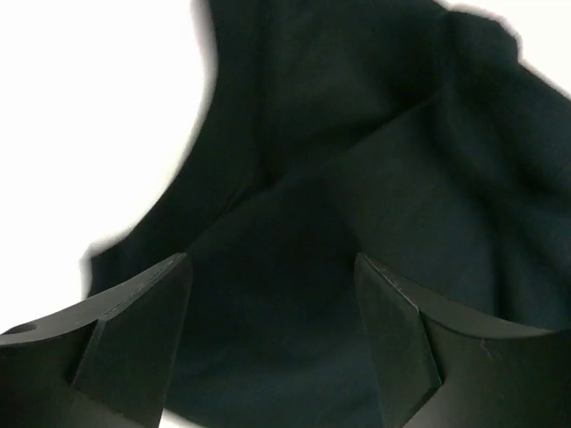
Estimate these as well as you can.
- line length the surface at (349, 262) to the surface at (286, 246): 29 millimetres
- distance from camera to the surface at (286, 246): 158 millimetres
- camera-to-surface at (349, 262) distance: 159 millimetres
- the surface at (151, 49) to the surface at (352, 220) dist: 113 millimetres
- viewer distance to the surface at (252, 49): 152 millimetres
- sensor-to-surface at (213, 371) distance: 164 millimetres
